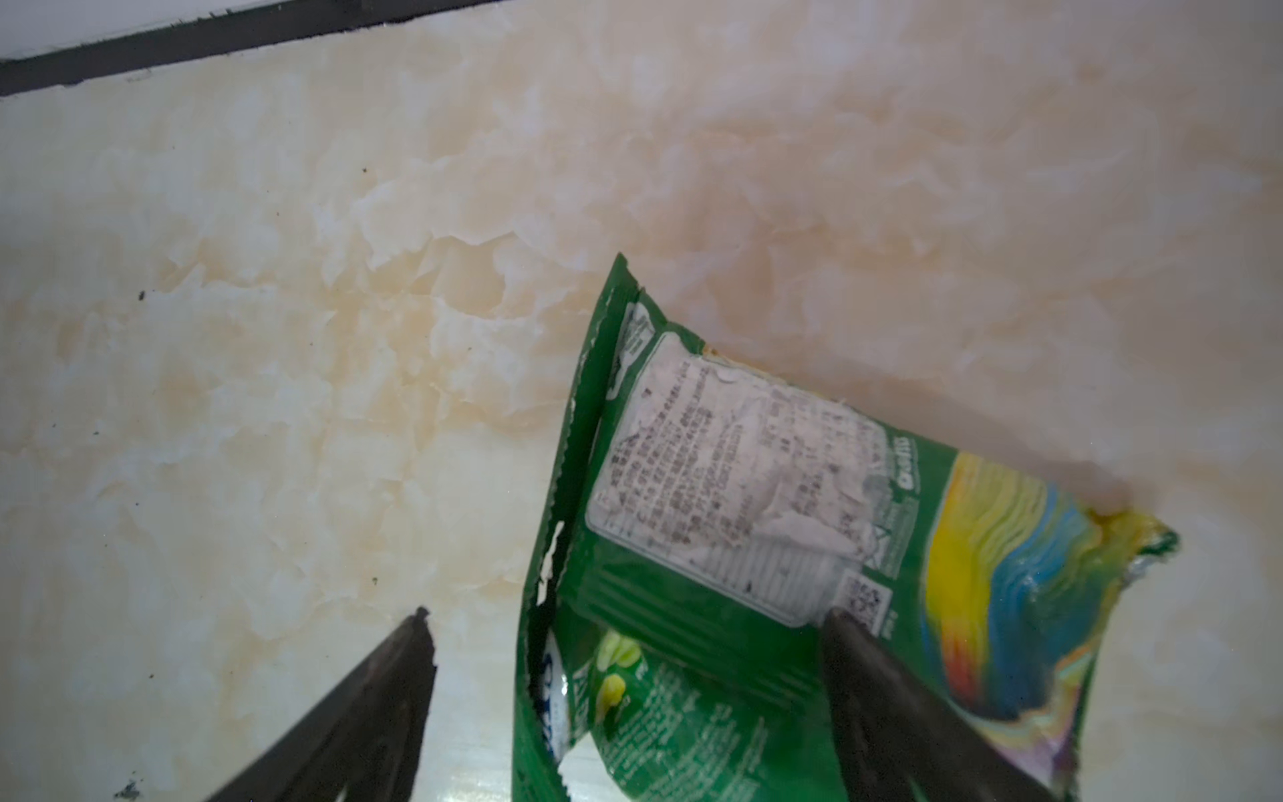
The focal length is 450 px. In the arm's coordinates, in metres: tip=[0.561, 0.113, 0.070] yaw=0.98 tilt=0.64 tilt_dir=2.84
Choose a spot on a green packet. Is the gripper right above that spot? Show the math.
Green packet: at (729, 486)
Spot straight below the gripper: (619, 634)
Offset right in the image: about 0.024 m
Offset up in the image: about 0.028 m
Image right, in the arm's axes = (cos(yaw), sin(yaw)) = (cos(0.98), sin(0.98)) = (0.557, 0.830)
Image up, in the arm's axes = (-sin(yaw), cos(yaw)) = (-0.830, 0.557)
Move = offset right * image right + offset up * image up = 0.024 * (0.557, 0.830) + 0.028 * (-0.830, 0.557) = (-0.010, 0.036) m
New position = tip + move = (0.561, 0.113) + (-0.010, 0.036) = (0.551, 0.149) m
Distance to move = sqrt((-0.010)^2 + 0.036^2) = 0.037 m
Lined up (within 0.02 m)? 0.037 >= 0.02, so no
